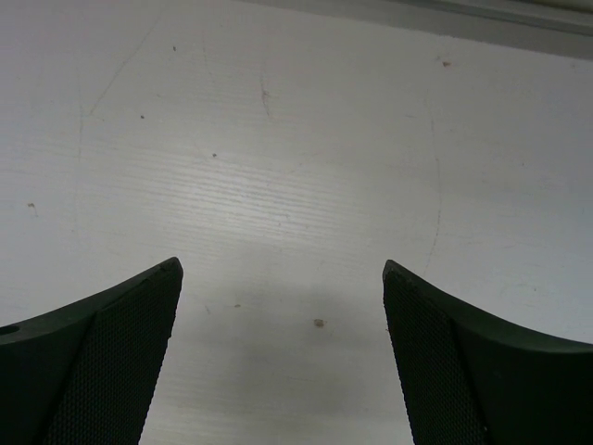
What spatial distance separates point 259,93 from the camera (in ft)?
0.831

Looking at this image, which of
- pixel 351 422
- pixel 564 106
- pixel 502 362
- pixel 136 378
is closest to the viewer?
pixel 502 362

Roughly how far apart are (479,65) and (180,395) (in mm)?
311

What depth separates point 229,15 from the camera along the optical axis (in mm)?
256

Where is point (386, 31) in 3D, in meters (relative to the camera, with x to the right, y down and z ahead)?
(0.065, -0.142, 0.261)

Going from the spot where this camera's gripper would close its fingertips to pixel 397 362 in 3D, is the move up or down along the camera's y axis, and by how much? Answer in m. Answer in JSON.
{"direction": "down", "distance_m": 0.031}

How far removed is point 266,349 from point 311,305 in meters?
0.042

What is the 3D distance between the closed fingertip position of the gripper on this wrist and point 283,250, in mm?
97

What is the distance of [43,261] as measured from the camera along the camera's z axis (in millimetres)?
238

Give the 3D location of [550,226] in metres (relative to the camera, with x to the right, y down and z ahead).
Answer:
(0.181, -0.001, 0.256)

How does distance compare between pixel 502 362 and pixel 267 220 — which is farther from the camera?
pixel 267 220

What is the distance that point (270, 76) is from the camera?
0.835 feet

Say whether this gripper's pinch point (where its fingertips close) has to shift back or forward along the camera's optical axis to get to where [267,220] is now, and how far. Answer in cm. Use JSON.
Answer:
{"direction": "forward", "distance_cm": 9.8}

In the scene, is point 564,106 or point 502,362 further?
point 564,106

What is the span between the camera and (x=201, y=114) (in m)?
0.250

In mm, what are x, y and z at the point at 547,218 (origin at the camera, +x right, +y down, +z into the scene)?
(179, -7, 256)

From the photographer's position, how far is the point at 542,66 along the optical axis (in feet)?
0.868

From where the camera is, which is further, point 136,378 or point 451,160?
point 451,160

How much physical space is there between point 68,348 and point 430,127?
25.1cm

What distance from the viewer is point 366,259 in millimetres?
248

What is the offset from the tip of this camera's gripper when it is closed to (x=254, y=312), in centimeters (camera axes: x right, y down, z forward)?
(-2.2, 4.0, 9.3)

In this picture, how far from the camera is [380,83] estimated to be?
0.258 metres

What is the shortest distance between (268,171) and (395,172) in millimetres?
88

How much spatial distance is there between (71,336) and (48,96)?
0.780ft

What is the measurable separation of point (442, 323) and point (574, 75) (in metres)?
0.280

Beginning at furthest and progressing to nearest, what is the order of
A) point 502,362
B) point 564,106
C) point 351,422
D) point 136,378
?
point 564,106
point 351,422
point 136,378
point 502,362

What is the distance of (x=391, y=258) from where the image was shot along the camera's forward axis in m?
0.249
